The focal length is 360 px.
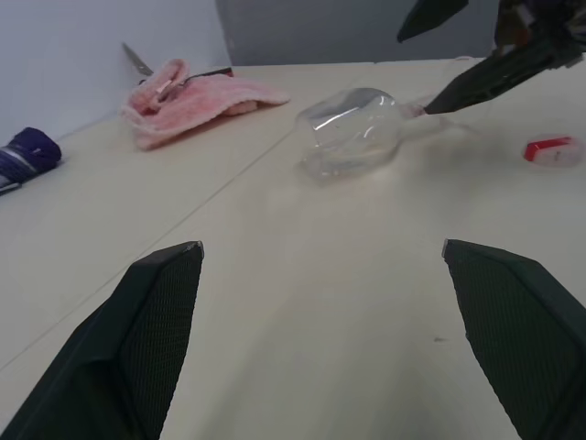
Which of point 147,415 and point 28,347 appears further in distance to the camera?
point 28,347

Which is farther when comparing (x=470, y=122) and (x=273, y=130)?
(x=273, y=130)

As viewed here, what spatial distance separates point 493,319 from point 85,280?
268 mm

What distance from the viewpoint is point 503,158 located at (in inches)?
11.58

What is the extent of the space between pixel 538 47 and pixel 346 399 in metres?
0.20

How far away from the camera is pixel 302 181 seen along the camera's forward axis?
0.32m

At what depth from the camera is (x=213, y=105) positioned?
0.48 meters

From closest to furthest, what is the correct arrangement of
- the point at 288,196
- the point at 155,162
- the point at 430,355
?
the point at 430,355 → the point at 288,196 → the point at 155,162

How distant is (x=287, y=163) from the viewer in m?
0.36

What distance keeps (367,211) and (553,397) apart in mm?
211

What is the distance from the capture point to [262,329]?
0.20 m

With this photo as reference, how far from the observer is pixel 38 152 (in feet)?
1.43

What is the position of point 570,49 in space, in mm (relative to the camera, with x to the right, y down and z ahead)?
(146, -91, 188)

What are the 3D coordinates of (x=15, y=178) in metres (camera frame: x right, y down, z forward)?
(-0.331, -0.052, 0.423)

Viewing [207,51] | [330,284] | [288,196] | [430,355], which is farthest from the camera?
[207,51]

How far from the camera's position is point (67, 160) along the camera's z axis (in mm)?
480

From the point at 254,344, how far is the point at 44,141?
41.7 centimetres

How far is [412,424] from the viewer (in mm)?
143

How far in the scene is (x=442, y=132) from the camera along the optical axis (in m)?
0.35

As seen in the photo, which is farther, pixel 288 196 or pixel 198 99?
pixel 198 99

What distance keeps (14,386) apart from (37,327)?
0.04 metres

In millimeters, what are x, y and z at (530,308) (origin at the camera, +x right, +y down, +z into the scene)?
(45, 16, 68)
